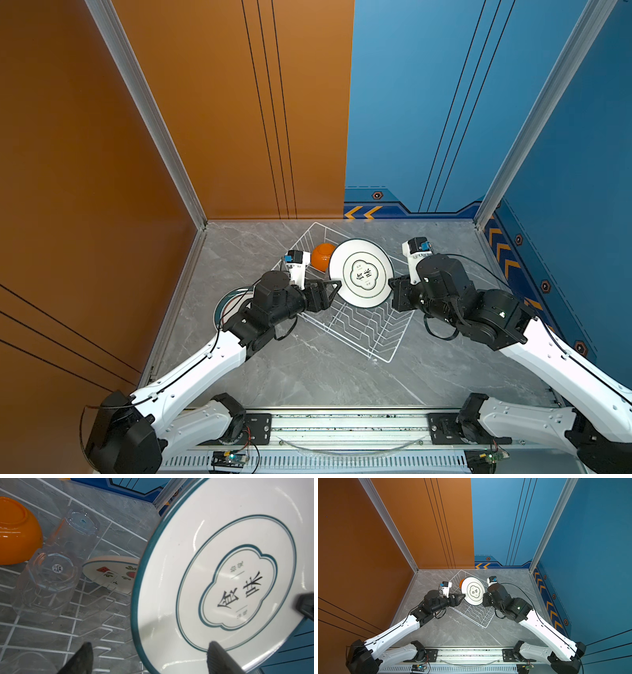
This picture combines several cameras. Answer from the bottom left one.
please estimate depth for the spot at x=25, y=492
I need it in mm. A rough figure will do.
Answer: 353
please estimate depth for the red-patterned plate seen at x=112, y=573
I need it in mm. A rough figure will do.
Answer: 306
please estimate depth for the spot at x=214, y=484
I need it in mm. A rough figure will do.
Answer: 81
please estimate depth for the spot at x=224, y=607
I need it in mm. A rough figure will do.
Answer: 136
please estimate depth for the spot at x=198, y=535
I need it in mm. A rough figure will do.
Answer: 94
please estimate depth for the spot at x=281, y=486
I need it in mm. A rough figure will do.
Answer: 102
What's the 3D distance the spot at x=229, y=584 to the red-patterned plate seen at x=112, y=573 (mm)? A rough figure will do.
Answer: 229
